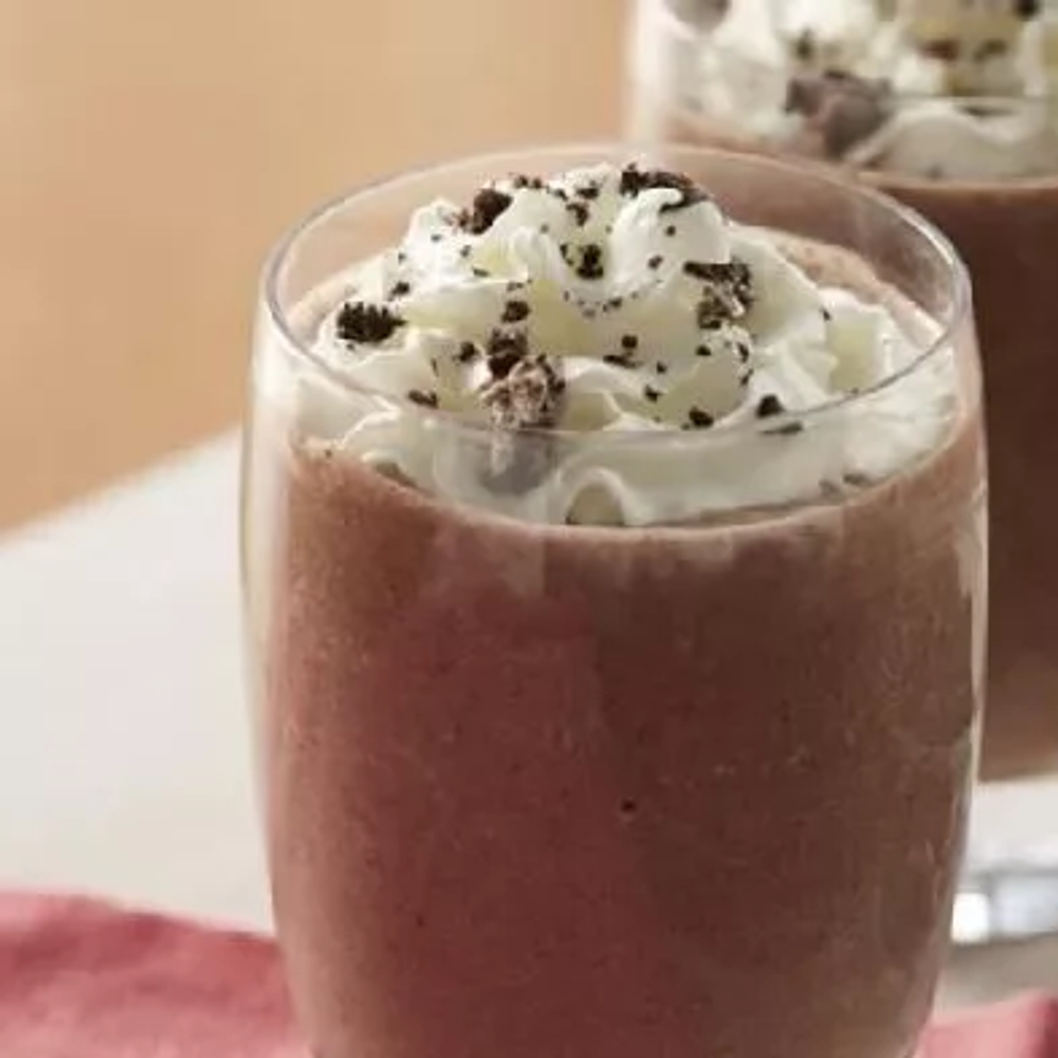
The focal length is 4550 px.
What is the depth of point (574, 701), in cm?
42.9
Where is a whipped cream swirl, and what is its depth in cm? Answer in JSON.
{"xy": [617, 359], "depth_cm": 43.9}
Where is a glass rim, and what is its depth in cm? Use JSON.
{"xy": [612, 157], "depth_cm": 47.9}
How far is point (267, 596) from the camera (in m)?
0.449
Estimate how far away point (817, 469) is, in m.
0.432
